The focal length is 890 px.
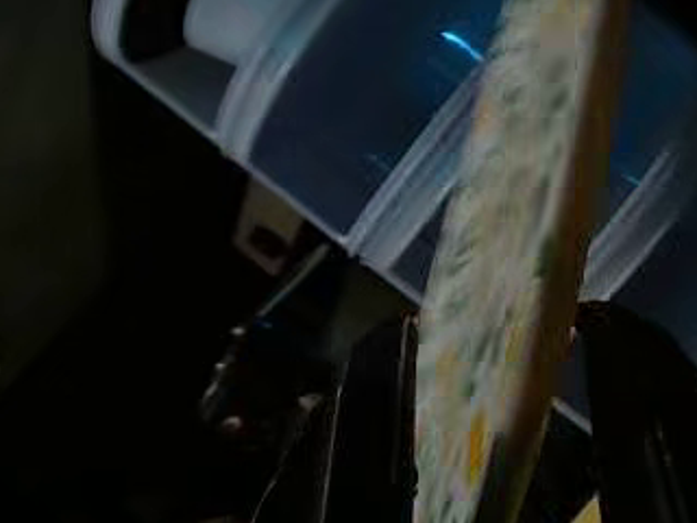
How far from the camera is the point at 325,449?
8.4 cm

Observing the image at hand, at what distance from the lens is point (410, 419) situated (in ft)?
0.283

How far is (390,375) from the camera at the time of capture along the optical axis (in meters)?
0.091

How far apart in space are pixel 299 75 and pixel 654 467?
0.400 metres

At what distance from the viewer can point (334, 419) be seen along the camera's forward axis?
3.42 inches

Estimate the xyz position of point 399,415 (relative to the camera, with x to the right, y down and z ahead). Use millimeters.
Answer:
(5, 15, 86)

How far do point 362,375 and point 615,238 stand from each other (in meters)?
0.379

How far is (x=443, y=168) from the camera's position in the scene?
1.480ft

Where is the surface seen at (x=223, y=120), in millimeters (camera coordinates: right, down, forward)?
(-66, -76, 476)

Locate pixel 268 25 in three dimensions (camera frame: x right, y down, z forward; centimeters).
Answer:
(-4.0, -12.3, 45.6)

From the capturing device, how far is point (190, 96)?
0.498m

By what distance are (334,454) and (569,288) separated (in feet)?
0.092

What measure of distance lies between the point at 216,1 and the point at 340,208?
0.424ft

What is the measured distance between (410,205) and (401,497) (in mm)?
396

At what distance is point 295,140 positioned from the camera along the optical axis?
47.6cm

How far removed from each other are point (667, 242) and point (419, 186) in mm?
130

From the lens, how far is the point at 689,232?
0.434m

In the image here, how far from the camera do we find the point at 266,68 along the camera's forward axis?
0.458 m
